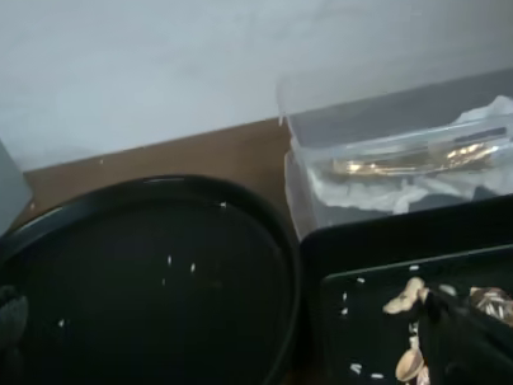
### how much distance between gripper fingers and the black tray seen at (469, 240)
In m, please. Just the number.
0.287

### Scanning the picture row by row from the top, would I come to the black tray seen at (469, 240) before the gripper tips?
yes

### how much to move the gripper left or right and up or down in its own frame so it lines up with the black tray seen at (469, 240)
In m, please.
0.186 right and 0.115 down

